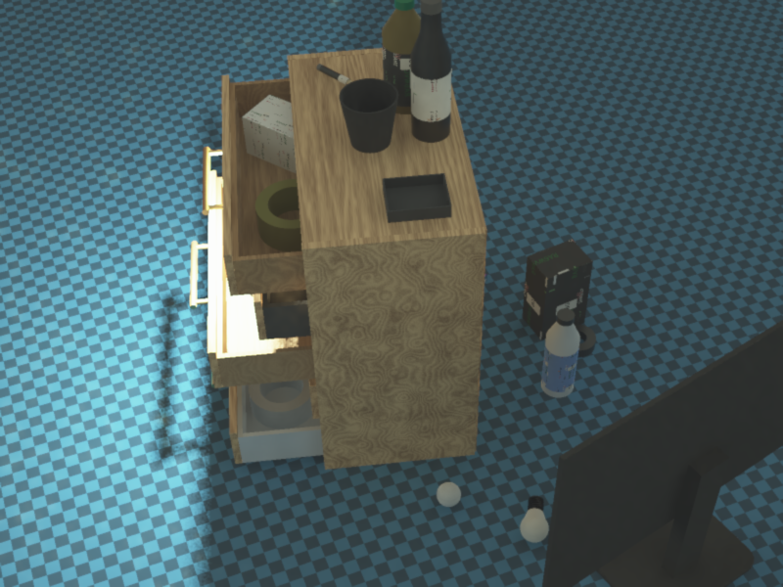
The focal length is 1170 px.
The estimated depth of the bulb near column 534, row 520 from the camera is 6.1ft.
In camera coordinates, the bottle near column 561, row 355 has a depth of 6.6ft.
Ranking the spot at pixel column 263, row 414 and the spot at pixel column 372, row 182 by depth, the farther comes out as the spot at pixel column 263, row 414.
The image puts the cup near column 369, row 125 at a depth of 5.6ft.
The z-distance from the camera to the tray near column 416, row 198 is 5.5ft.
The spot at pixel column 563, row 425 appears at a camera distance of 6.7ft.
